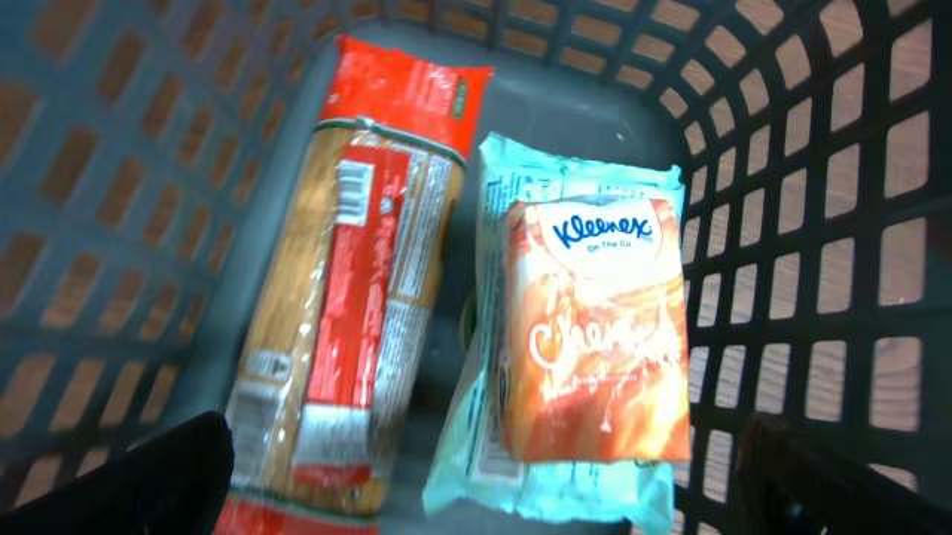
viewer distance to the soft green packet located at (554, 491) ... 15.6 cm
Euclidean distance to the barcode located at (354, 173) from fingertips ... 17.1 cm
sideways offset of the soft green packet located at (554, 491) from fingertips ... right by 2.6 cm
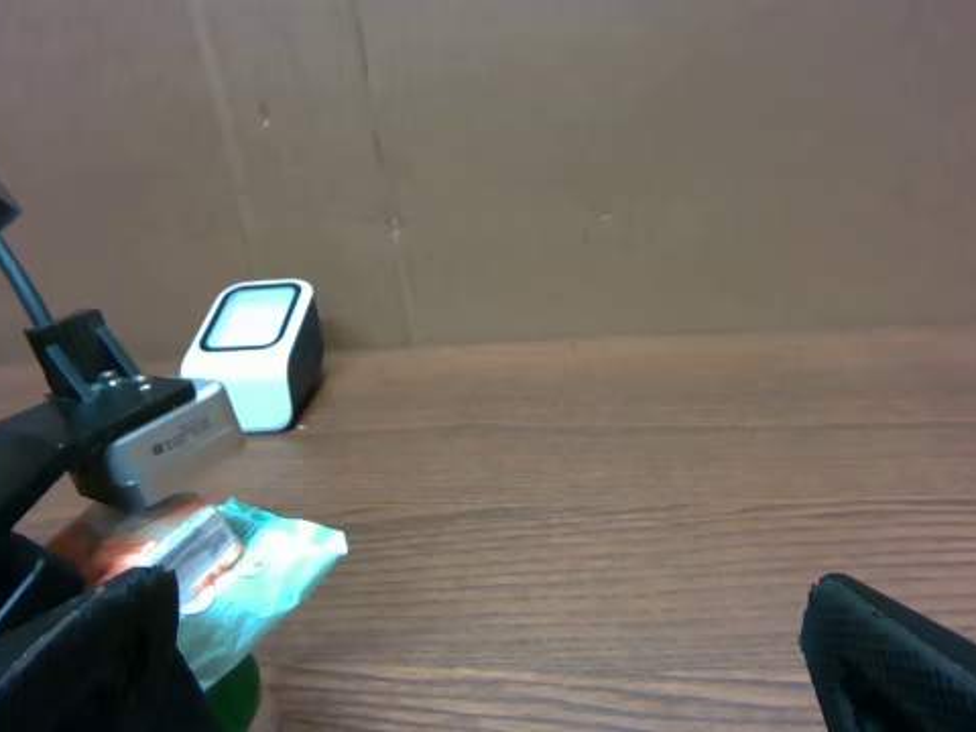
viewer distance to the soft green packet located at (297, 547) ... 20.8 cm
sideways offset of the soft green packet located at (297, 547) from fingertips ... left by 6.2 cm
